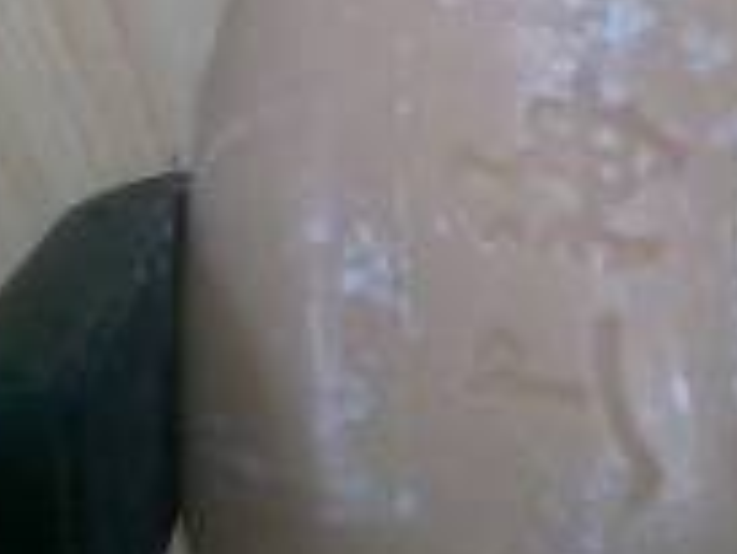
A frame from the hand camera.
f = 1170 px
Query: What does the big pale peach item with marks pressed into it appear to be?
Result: It appears to be a bar of soap.
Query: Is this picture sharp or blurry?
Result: The picture is blurry, with little fine detail.
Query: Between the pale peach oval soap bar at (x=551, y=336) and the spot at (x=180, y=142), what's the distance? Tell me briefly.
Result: Best guess: 0.081 m.
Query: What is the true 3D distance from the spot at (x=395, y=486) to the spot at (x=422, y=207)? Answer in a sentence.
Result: It's about 0.019 m.
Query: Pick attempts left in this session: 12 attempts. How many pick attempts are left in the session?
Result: There are 12 attempts left.
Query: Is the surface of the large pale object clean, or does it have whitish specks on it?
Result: It has whitish specks and smudges on it.
